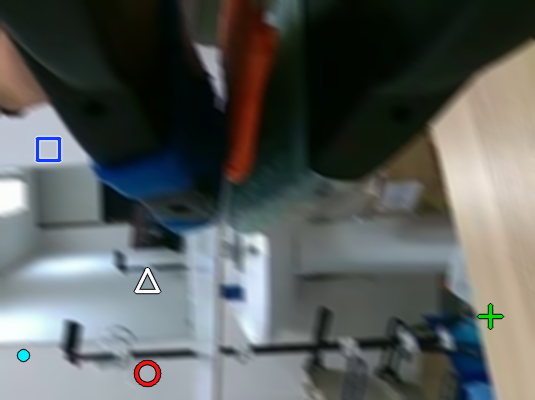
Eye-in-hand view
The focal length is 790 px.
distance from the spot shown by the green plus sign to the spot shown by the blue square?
2.09 m
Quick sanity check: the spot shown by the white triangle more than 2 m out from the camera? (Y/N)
Y
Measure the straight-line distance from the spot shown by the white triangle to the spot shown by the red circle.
0.50 m
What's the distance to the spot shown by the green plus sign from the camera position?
0.52 m
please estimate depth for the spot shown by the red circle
2.49 m
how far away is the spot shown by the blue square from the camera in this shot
2.43 m
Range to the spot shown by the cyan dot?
2.42 m
